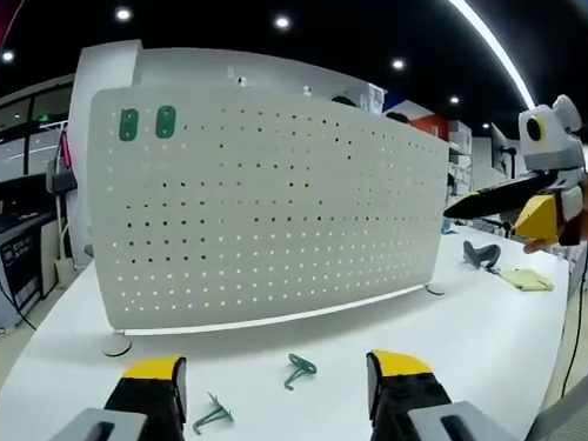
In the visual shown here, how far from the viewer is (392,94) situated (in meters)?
3.485

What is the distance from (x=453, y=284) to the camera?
0.586m

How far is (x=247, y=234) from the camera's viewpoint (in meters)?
0.353

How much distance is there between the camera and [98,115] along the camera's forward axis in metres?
0.233

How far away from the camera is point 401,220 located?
18.86 inches

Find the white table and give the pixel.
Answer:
[501, 341]

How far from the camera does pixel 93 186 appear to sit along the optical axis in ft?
0.819

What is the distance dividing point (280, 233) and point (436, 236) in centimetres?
41.9

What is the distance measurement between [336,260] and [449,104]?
188.06 inches

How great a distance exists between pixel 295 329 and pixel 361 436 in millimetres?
221

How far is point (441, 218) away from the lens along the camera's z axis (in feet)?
1.792

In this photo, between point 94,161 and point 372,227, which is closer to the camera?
point 94,161

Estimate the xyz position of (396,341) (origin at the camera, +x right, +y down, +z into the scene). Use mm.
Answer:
(174, 194, 349)

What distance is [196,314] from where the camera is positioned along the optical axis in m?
0.342

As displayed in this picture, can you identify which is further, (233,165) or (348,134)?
(348,134)

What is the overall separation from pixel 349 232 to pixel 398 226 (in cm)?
12.7

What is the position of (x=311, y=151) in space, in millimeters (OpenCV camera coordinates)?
(27, -106, 369)

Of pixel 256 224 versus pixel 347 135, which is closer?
pixel 256 224
